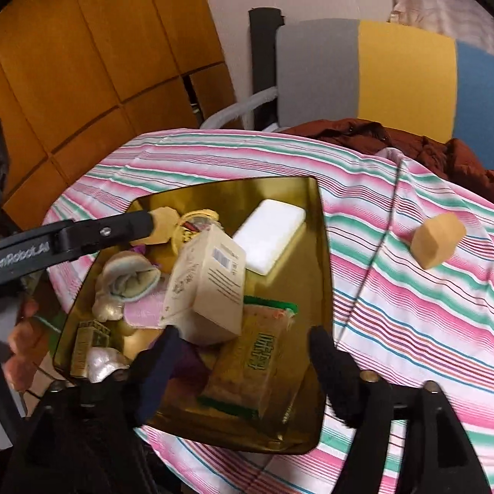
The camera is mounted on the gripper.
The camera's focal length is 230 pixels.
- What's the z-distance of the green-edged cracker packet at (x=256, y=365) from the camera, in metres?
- Maybe 0.169 m.
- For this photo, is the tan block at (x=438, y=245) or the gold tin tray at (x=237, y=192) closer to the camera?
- The tan block is the nearer one.
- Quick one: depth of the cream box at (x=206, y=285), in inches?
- 7.0 in from the camera.
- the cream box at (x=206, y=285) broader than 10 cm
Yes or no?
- no
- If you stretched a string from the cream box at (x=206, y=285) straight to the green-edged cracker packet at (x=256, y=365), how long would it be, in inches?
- The distance is about 2.9 in.
